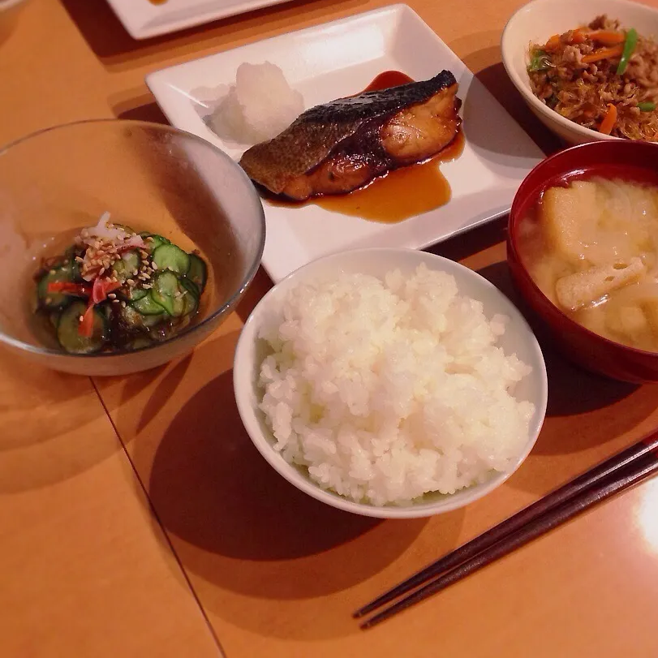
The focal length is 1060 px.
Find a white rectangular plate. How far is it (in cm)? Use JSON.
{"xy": [344, 75], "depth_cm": 59.5}
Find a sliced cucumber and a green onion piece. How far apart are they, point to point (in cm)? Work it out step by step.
Sliced cucumber: pixel (73, 333), depth ≈ 43.3 cm
Green onion piece: pixel (627, 50), depth ≈ 58.0 cm
Offset across the image ≈ 29.8 cm
Depth offset = 58.0 - 43.3 = 14.7 cm
Distance = √(offset across the image² + depth offset²) = √(29.8² + 14.7²) = 33.2 cm
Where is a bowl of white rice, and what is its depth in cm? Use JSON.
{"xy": [389, 381], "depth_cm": 40.4}
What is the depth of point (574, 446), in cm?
46.4
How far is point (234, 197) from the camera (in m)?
0.463
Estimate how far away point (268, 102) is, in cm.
53.8
